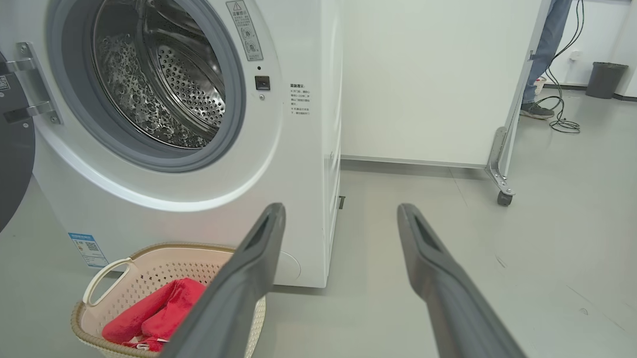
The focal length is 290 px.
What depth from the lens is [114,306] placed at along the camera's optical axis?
496mm

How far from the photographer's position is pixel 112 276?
0.694 metres

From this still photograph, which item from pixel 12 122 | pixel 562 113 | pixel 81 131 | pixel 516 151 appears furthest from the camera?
pixel 562 113

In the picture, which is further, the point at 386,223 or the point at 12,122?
the point at 386,223

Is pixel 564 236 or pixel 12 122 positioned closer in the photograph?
pixel 12 122

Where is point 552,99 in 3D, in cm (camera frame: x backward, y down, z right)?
(-241.5, -69.3, 200.9)

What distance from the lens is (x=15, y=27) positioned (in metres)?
0.443

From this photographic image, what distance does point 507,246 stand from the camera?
30.07 inches

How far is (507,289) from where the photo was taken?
63.2cm

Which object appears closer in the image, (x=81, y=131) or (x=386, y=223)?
(x=81, y=131)

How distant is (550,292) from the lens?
2.024ft

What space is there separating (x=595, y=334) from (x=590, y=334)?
0.039 ft

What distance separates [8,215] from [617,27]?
4026mm

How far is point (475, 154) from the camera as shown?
1.043m

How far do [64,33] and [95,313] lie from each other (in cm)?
44.4

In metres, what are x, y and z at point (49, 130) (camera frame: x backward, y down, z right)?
(-0.525, -0.088, -0.484)

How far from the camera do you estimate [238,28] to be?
1.398 ft

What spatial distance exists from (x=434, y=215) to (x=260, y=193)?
0.621m

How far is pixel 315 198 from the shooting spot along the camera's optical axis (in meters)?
0.509

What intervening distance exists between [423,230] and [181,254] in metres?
0.605

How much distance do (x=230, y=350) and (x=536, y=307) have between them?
0.770m

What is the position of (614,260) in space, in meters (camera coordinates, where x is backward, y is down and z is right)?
(-0.693, 0.214, 0.796)

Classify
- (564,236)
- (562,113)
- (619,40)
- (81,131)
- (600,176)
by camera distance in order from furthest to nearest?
1. (619,40)
2. (562,113)
3. (600,176)
4. (564,236)
5. (81,131)
